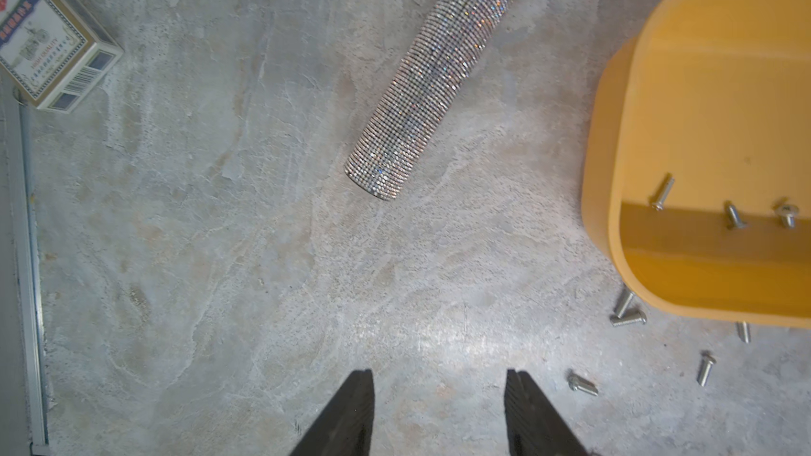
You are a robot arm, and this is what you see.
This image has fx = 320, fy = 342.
Q1. Fingertips to the glittery tube at (442, 48), what's the distance (centimetres)? A rough figure will do. Leave out the unit.
A1. 15

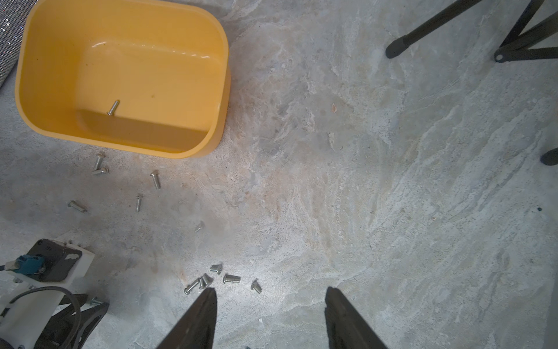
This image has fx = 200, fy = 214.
Q2. Fingertips to the single screw at (113, 108), what's the distance (centimetres)? A rough figure will do. Leave out the unit.
A2. 34

